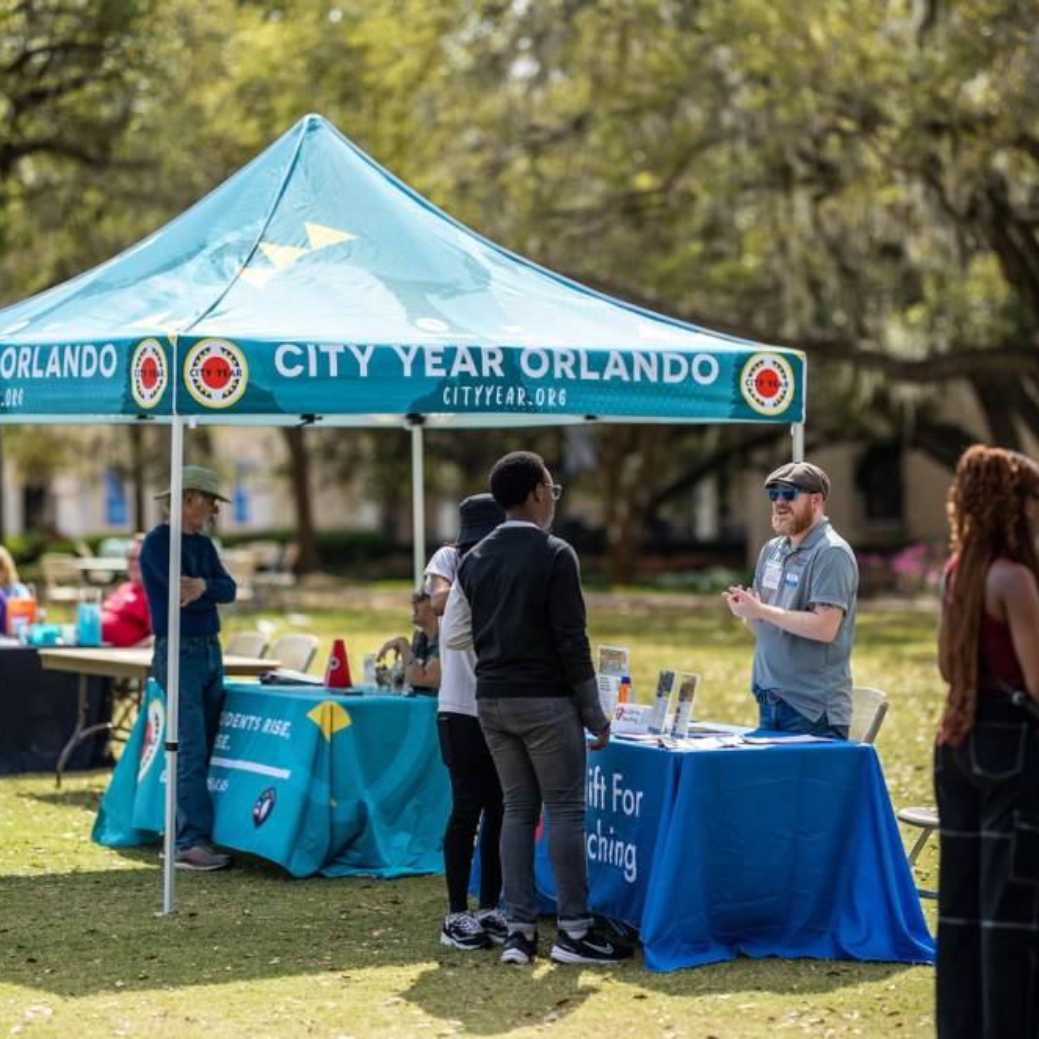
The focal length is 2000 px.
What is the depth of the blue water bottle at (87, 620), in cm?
1289.1
